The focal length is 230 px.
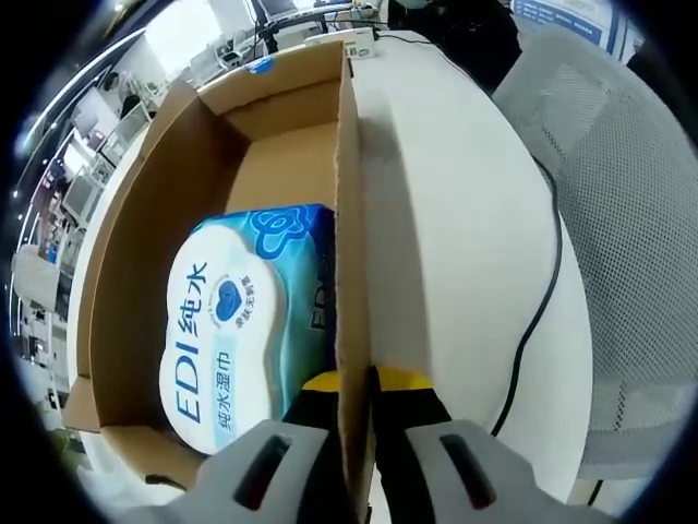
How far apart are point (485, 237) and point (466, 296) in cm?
4.5

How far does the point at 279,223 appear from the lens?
101mm

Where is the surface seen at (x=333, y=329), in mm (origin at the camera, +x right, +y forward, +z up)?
(-13, 103, -29)

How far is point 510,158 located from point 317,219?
0.18 m

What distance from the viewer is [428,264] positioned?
138 mm

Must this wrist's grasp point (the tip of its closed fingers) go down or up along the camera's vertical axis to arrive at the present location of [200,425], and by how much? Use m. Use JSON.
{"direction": "down", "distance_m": 0.018}

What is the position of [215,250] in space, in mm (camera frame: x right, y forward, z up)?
(-66, 89, 7)

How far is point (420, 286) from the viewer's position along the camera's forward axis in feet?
0.44

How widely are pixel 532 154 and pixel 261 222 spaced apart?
0.816ft

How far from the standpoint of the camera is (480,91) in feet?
0.69

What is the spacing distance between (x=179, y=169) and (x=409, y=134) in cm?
20.4

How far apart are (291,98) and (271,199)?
103 mm

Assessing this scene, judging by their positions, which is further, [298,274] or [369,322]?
[369,322]

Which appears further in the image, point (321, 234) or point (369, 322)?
point (369, 322)

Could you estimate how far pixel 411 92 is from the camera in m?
0.21

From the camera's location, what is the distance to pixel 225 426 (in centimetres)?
6.2

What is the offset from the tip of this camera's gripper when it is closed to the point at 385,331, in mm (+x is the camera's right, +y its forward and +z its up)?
(16, 3, 13)

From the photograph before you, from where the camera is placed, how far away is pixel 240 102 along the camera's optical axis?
0.16 metres

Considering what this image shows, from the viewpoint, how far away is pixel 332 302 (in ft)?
0.34

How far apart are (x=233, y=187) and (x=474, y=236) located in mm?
211

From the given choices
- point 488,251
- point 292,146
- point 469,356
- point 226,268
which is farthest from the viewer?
point 292,146

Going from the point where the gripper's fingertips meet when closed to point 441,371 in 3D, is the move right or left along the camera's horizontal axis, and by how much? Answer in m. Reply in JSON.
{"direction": "right", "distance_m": 0.047}

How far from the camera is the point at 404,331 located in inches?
4.95

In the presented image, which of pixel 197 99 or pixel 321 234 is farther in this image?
pixel 197 99

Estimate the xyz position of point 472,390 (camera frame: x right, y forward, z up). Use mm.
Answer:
(63, 107, -71)

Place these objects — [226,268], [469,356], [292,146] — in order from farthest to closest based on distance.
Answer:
[292,146] → [469,356] → [226,268]

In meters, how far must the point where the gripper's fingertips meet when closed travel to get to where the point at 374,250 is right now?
0.07
